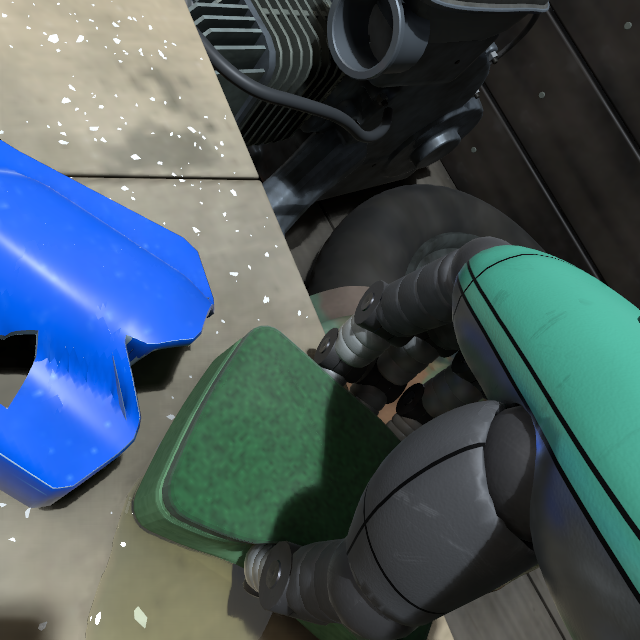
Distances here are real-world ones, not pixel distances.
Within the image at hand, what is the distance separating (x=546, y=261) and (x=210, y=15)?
322 millimetres

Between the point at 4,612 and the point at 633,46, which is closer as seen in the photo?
the point at 4,612

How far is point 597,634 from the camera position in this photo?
0.239 ft

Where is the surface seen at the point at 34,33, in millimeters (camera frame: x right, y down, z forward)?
(-106, -106, 219)

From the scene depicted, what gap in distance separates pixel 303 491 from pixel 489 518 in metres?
0.09

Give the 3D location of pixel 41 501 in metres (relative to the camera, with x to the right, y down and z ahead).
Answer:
(-0.071, 0.046, 0.150)

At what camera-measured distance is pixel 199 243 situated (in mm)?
223

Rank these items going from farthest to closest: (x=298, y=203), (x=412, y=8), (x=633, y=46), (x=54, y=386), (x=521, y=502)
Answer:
(x=633, y=46) > (x=298, y=203) > (x=412, y=8) > (x=54, y=386) > (x=521, y=502)

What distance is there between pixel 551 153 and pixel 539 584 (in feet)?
1.68

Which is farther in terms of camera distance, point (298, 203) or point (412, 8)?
point (298, 203)

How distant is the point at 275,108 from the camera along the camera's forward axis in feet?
1.49

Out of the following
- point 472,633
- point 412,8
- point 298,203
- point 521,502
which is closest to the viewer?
point 521,502

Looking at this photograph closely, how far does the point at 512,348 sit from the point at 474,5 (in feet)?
1.13

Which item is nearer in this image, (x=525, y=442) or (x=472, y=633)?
(x=525, y=442)

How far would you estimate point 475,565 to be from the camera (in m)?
0.10

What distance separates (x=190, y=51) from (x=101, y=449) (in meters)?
0.19

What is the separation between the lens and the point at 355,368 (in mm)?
195

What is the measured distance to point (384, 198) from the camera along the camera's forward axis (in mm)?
622

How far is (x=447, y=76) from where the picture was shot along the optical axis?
0.52 metres

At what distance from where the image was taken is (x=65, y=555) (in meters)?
0.16

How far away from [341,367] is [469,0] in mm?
289

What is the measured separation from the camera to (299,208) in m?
0.53

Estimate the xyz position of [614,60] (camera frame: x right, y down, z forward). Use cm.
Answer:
(33.2, -29.2, 66.4)
